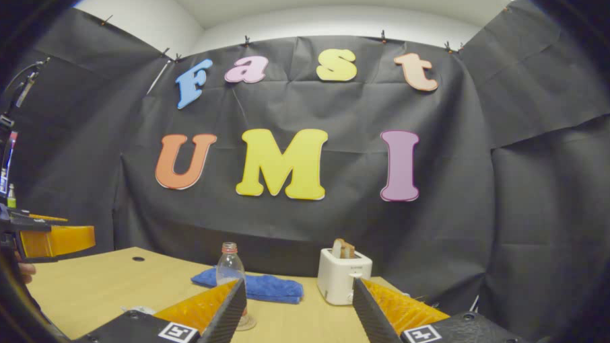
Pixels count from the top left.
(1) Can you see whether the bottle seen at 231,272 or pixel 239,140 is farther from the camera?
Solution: Probably pixel 239,140.
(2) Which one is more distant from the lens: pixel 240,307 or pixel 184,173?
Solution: Pixel 184,173 lies farther out.
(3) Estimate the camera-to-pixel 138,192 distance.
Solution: Roughly 0.94 m.
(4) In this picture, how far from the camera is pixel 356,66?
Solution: Maybe 1.00 m.
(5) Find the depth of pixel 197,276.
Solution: Around 0.55 m.
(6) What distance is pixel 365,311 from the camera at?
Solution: Its depth is about 0.10 m.
